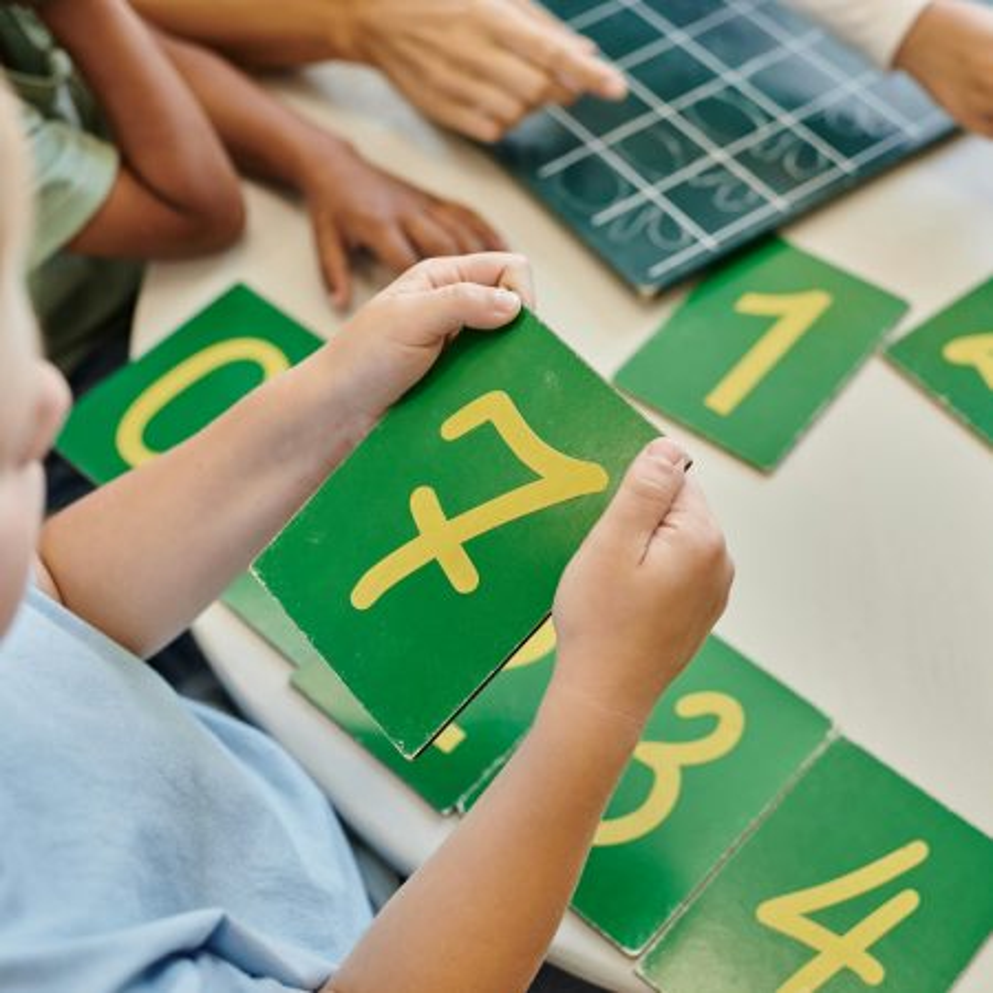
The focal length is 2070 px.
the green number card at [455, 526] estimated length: 14 cm.
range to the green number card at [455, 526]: 73 cm.
